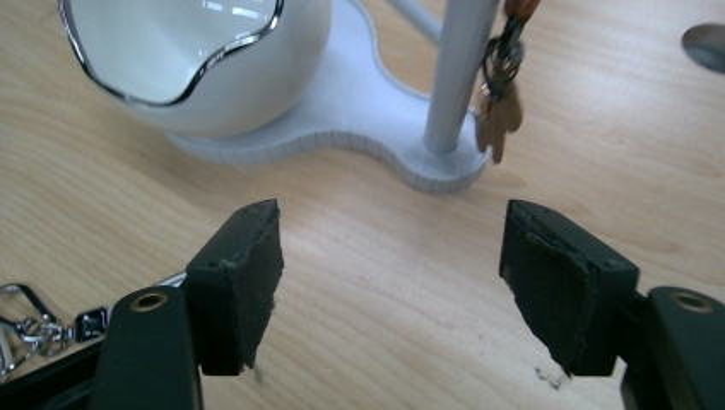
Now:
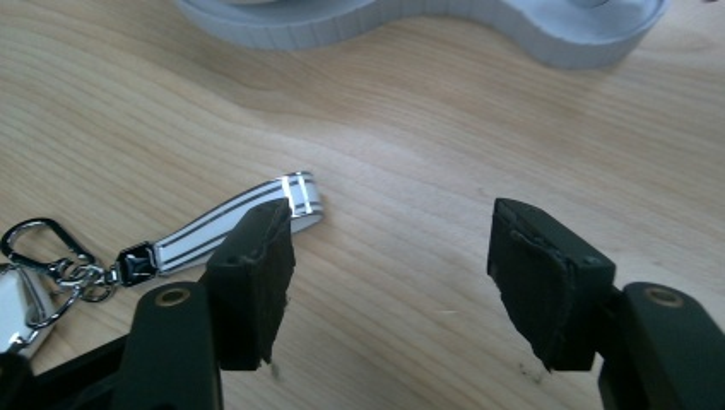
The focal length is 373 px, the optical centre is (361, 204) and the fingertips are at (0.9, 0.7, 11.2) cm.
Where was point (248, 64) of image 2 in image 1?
[204, 173]
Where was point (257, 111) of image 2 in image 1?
[205, 209]
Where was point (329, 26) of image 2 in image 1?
[263, 152]
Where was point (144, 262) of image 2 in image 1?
[97, 322]
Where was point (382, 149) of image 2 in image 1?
[295, 244]
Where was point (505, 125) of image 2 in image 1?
[383, 230]
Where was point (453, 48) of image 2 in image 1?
[353, 172]
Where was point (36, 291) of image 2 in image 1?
[1, 344]
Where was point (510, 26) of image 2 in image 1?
[390, 161]
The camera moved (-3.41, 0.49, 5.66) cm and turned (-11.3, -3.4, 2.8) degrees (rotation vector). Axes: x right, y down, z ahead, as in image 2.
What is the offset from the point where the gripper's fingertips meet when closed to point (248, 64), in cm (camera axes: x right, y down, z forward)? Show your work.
Same point in image 1: (204, 173)
Lens distortion: small
Corrected for the turn = (204, 173) rotated by (11.3, 3.4, -2.8) degrees = (221, 106)
Shift in y = 106 − 64 = 42 px
Pixels from centre = 106 − 204 = -98 px
Depth = (focal length × move down − pixels from centre × move ahead) / shift = (373 × 0.49 − (-98) × 5.66) / 42 = (182.77 − (-554.68)) / 42 = 737.45 / 42 = 17.6 cm
Right of the camera = (x − centre x) × depth / focal length = (248 − 361) × 17.6 / 373 = -5.3 cm
Down from the camera = (y − centre y) × depth / focal length = (64 − 204) × 17.6 / 373 = -6.6 cm
From the fingertips = (right, down, depth) − fingertips = (-5.3, -6.6, 17.6) − (0.9, 0.7, 11.2) = (-6.2, -7.3, 6.4) cm
Between the fingers? no
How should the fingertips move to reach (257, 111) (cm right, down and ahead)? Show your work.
Same point in image 1: (205, 209)
Lens distortion: small
Corrected for the turn = (205, 209) rotated by (11.3, 3.4, -2.8) degrees = (227, 142)
Shift in y = 142 − 111 = 31 px
Pixels from centre = 142 − 204 = -62 px
Depth = (focal length × move down − pixels from centre × move ahead) / shift = (373 × 0.49 − (-62) × 5.66) / 31 = (182.77 − (-350.92)) / 31 = 533.69 / 31 = 17.2 cm
Right of the camera = (x − centre x) × depth / focal length = (257 − 361) × 17.2 / 373 = -4.8 cm
Down from the camera = (y − centre y) × depth / focal length = (111 − 204) × 17.2 / 373 = -4.3 cm
From the fingertips = (right, down, depth) − fingertips = (-4.8, -4.3, 17.2) − (0.9, 0.7, 11.2) = (-5.7, -5.0, 6.0) cm
Between the fingers? no
